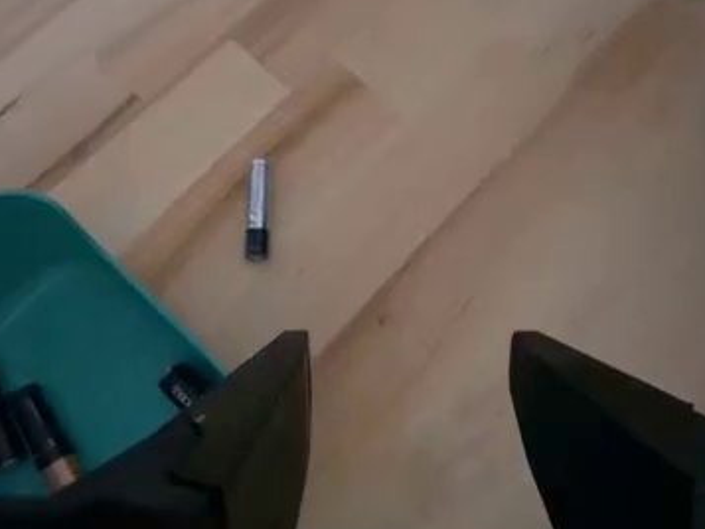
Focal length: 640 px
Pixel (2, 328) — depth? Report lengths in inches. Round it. About 10 inches.
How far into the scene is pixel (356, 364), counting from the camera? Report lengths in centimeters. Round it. About 26 centimeters.
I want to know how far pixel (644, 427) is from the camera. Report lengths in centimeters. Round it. It's about 7 centimeters away.
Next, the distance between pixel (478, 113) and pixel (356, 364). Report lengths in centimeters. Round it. Just about 13 centimeters.
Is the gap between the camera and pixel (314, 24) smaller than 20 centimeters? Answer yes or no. no
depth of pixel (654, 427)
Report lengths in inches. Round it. 3 inches, roughly.
